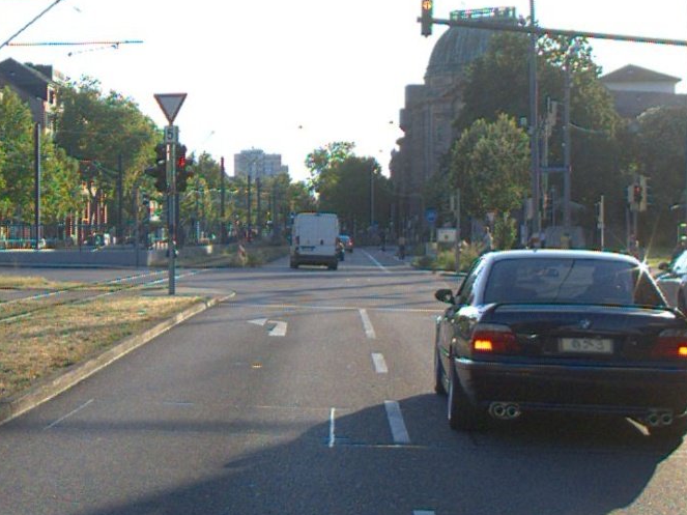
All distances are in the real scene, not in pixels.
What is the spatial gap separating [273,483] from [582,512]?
1.89 meters

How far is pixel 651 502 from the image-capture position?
10.1 m

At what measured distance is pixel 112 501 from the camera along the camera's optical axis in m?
9.49

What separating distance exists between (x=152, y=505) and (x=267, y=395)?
6.43 metres

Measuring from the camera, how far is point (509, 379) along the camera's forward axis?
488 inches

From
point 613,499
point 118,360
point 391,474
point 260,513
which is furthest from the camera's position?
point 118,360

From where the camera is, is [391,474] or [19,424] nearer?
[391,474]

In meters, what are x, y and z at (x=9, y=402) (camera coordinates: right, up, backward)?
(-2.68, -1.12, -13.32)

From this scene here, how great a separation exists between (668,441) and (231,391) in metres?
4.65

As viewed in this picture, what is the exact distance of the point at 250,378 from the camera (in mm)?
17545

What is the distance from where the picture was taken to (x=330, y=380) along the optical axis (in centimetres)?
1758

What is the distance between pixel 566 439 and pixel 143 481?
3.97 metres

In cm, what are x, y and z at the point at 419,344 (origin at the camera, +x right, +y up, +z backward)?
(102, -114, -2334)

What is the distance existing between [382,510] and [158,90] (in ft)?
102

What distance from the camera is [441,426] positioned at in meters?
13.7

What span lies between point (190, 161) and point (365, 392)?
2423cm

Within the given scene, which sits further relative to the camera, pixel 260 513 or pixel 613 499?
pixel 613 499

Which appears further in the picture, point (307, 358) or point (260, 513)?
point (307, 358)

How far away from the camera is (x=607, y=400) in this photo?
1242cm

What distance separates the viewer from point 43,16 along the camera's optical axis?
4031 centimetres

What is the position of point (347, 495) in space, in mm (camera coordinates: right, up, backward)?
(20, -1335, -9969)

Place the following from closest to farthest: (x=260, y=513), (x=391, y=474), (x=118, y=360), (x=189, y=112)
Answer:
(x=260, y=513), (x=391, y=474), (x=118, y=360), (x=189, y=112)

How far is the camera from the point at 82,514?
9.00 metres
